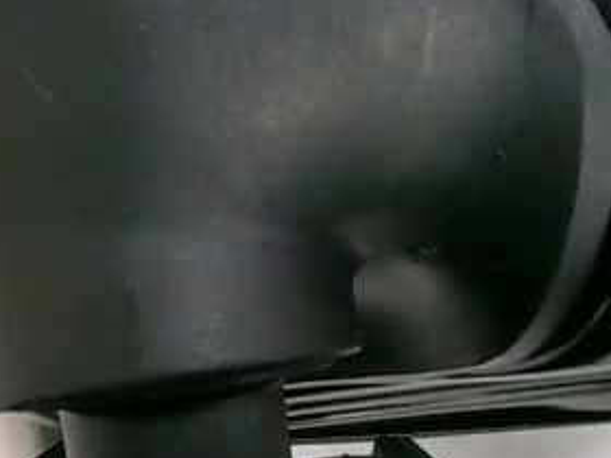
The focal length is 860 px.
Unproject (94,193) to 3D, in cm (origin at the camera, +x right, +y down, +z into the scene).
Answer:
(-2.1, -0.4, 8.7)

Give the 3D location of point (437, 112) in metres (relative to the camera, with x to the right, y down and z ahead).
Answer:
(0.014, -0.012, 0.094)

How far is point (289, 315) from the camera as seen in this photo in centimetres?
9.0

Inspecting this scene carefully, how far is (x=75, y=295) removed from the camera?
8.7 centimetres

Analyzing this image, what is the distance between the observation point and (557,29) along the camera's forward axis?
9.4cm

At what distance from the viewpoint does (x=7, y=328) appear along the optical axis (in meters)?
0.088

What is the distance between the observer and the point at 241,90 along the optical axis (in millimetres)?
87

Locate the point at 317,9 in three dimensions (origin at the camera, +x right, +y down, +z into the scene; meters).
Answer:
(0.001, -0.021, 0.088)

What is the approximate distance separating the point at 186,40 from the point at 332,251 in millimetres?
27

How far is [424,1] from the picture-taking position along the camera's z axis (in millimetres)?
91

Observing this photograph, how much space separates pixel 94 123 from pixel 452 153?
0.039 m

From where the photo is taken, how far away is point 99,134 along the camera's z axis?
8.6 cm

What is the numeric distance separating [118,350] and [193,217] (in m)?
0.016

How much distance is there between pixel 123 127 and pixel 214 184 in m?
0.011

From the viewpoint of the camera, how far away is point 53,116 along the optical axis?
86mm

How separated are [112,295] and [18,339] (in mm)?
12

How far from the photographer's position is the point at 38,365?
0.087 meters
